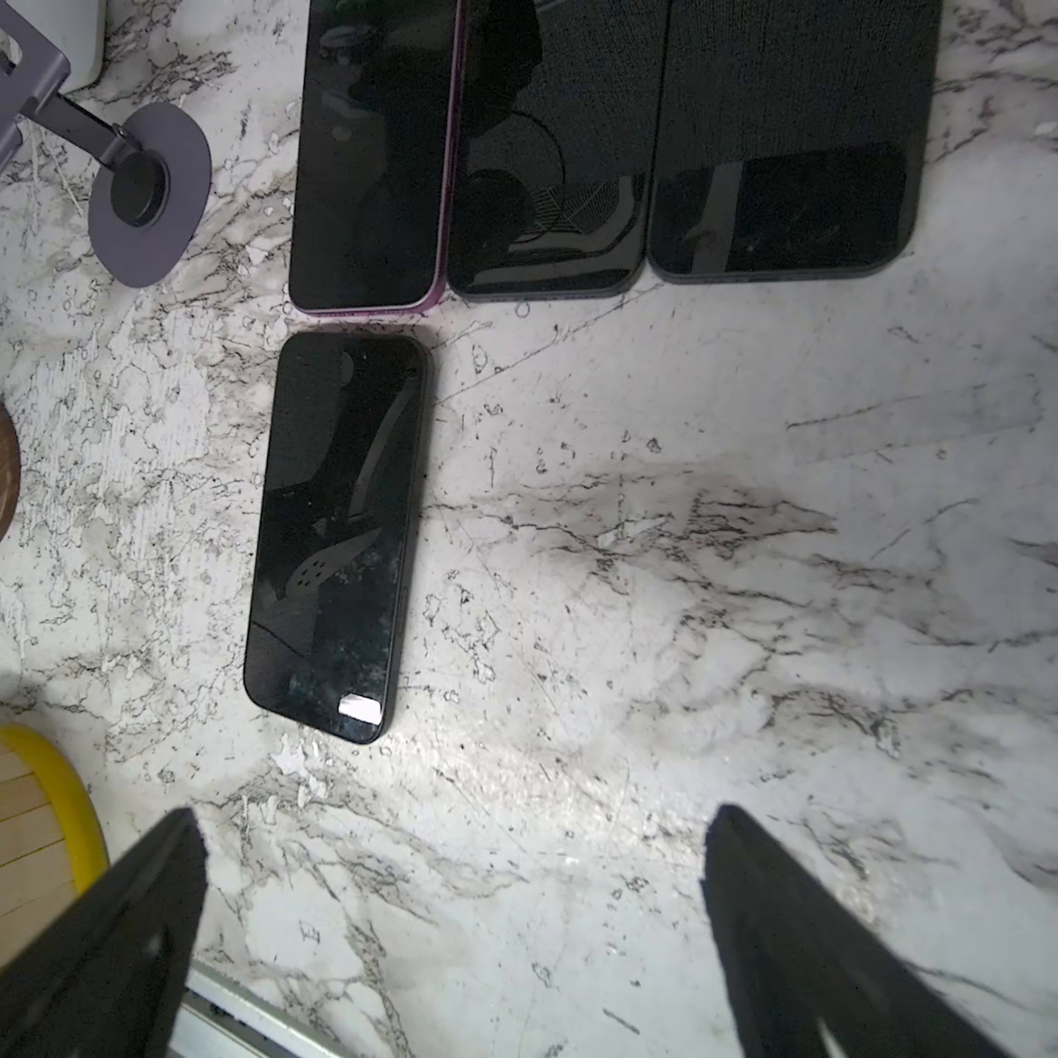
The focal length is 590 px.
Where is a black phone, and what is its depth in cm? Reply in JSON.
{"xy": [560, 63], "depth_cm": 20.2}
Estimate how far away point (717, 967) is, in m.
0.18
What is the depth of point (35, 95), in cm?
24.5
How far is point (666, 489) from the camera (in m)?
0.19
